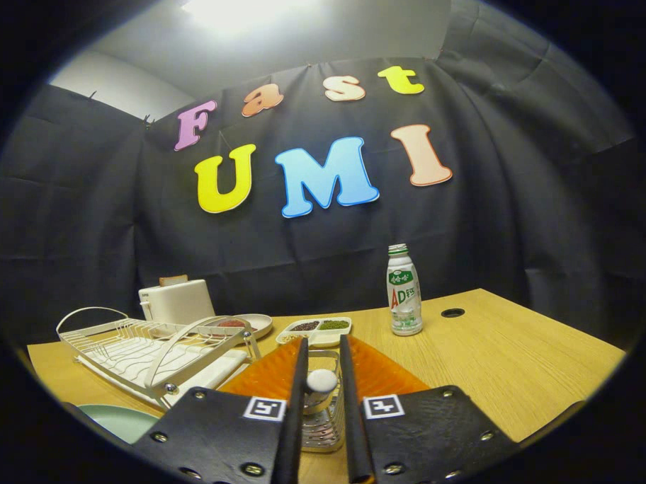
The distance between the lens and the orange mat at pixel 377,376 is 3.5 inches.
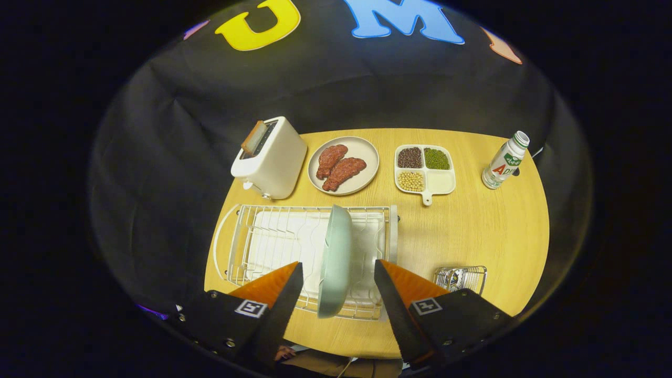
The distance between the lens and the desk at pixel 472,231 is 11.7 inches.
